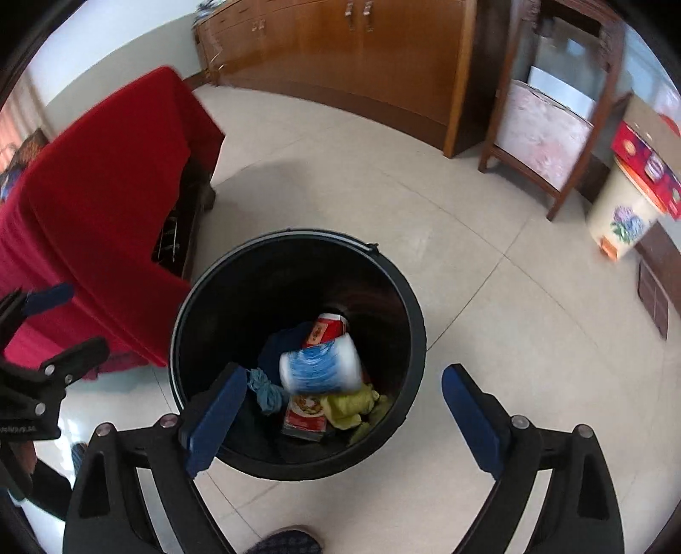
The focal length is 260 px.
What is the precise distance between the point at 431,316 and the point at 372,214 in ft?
0.95

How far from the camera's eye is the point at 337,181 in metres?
0.69

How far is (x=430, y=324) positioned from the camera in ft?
1.54

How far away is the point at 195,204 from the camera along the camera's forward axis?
0.53 m

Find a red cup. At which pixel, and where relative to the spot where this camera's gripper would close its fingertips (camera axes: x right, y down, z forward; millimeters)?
[326, 330], offset (-27, 16, 243)

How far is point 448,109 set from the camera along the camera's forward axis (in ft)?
2.00

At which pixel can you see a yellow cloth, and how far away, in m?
(351, 405), 0.310 m

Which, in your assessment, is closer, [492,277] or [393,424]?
[393,424]

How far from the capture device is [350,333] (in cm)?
40.6

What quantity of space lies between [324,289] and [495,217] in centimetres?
54.1

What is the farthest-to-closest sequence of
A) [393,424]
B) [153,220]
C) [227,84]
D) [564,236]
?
[227,84] → [564,236] → [153,220] → [393,424]

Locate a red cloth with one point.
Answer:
[102, 188]

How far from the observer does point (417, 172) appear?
27.57 inches

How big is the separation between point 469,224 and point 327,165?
453mm

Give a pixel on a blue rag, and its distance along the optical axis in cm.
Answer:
(266, 390), 35.5 cm

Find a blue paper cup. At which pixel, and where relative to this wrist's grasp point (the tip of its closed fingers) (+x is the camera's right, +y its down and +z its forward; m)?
(319, 369), offset (-0.028, 0.047, 0.151)

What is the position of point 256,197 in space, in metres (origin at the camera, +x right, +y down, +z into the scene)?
(-0.250, -0.275, 0.678)

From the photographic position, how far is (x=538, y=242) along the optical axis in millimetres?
559

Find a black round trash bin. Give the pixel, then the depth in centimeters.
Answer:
[409, 298], 22.4 centimeters

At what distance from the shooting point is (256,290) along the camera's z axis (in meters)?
0.32

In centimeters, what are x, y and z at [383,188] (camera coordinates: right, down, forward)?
(10.6, -29.0, 66.6)

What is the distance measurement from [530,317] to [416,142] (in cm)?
69.8

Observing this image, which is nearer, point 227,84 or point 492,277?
point 492,277
